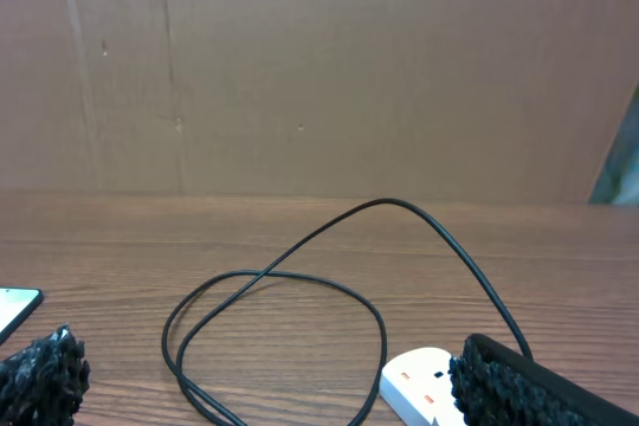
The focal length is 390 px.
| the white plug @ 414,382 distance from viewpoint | 27.7 cm |
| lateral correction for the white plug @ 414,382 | right |
